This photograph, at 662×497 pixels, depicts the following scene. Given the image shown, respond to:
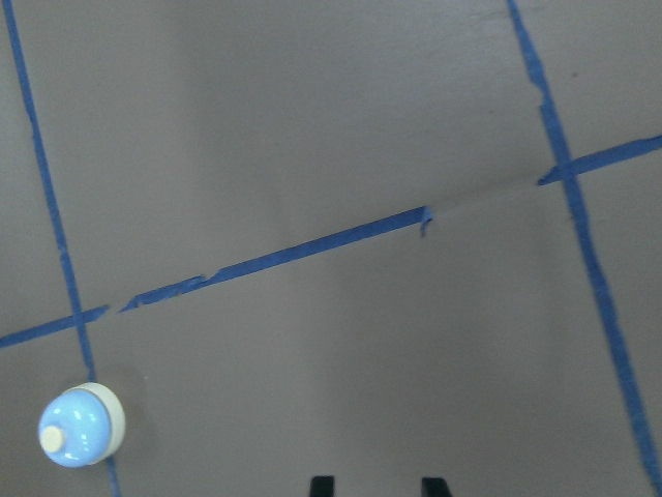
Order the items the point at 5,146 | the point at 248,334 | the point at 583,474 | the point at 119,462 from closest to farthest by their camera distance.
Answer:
the point at 583,474
the point at 248,334
the point at 119,462
the point at 5,146

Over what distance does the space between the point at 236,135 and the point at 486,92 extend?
0.186 meters

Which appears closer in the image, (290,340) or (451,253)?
(451,253)

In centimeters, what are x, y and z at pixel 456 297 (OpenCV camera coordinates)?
(8.5, 3.5, 32.8)

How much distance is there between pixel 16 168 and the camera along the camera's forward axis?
427 millimetres

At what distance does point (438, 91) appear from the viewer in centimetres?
33.2

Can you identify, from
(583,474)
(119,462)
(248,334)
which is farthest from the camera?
(119,462)

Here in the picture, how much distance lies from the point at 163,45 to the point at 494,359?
350mm

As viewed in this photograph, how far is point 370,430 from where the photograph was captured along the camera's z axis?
343 millimetres

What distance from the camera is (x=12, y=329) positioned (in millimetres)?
428

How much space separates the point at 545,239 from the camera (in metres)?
0.314

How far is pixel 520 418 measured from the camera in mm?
317

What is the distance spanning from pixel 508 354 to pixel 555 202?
10.5cm

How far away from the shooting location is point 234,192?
1.218 ft

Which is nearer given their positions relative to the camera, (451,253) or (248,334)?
(451,253)

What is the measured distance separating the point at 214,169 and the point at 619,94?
28.6 centimetres

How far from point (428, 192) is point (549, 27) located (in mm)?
132

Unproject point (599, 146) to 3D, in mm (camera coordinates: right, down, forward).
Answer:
(171, -64, 306)

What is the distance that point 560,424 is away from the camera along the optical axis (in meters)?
0.311

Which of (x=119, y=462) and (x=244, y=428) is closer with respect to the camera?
(x=244, y=428)

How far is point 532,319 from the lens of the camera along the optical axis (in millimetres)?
316

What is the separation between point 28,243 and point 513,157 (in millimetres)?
408

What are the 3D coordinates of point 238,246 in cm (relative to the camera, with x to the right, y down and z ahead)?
(-7.3, 0.0, 37.0)
